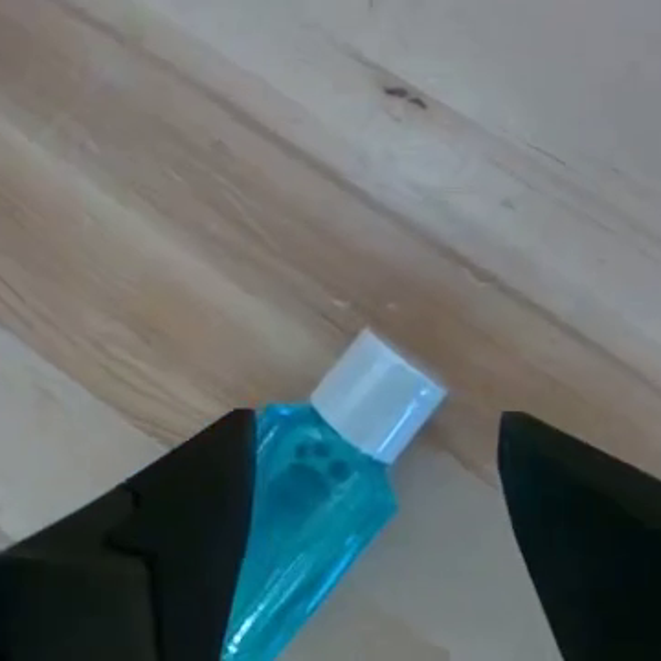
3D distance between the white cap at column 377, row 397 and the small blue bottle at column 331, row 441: 1.4 centimetres
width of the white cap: 2.1 centimetres
